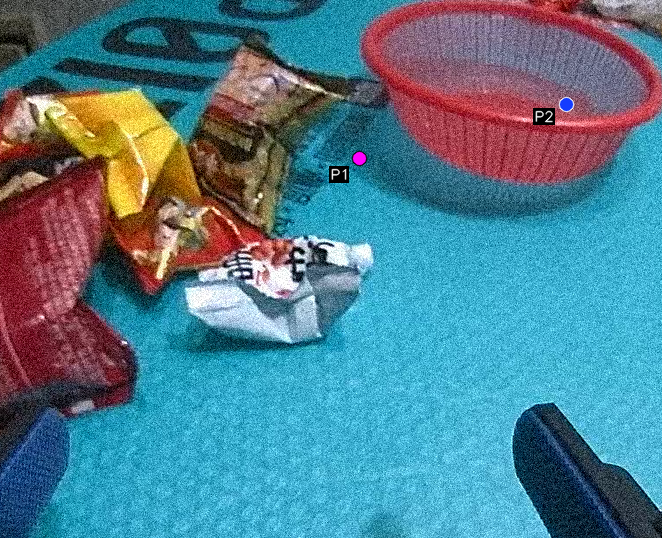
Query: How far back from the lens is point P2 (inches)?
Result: 13.2 inches.
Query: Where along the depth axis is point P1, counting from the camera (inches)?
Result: 11.9 inches.
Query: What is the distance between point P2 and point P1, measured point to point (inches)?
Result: 6.3 inches.
